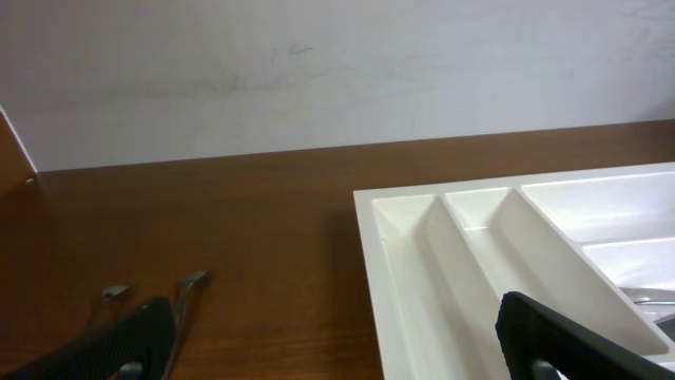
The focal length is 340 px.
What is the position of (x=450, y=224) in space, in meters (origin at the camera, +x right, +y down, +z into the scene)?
(0.112, 0.033, 0.342)

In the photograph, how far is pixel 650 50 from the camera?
1.840 feet

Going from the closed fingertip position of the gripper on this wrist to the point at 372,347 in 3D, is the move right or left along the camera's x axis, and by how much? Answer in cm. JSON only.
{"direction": "right", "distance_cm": 2.8}

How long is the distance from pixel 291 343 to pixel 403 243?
0.539 ft

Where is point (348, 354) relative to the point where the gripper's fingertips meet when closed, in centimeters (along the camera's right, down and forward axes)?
(0.8, 9.3, 17.0)

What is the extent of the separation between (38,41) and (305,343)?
62.1 centimetres

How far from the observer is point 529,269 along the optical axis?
32.6cm

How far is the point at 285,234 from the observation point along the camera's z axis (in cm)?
40.7

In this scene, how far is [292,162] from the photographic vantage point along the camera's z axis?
579 millimetres

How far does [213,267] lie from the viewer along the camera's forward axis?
0.366 meters

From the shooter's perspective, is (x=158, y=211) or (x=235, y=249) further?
(x=158, y=211)

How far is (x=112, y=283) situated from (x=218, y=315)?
0.137 metres

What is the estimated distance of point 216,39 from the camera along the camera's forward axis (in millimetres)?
534

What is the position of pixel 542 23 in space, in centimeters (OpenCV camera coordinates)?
(32.2, -26.4, 53.6)

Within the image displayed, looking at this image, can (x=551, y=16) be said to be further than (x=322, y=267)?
Yes

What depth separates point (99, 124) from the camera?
0.592 m

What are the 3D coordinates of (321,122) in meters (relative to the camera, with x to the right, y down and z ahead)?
(-0.031, -0.119, 0.601)

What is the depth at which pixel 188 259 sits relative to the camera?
1.244ft

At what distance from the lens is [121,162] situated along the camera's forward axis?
62.7 cm

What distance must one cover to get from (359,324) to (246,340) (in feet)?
0.312

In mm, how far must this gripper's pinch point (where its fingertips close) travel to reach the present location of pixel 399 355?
140

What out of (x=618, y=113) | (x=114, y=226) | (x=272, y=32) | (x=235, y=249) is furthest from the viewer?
(x=618, y=113)

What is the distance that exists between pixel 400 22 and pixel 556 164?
31.8 centimetres

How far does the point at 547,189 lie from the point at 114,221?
54.0 centimetres

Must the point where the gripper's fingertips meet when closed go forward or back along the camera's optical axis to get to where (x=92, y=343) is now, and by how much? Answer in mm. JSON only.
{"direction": "back", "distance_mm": 29}

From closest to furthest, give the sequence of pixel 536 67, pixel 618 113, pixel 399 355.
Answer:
pixel 399 355
pixel 536 67
pixel 618 113

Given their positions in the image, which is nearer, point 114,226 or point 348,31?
point 114,226
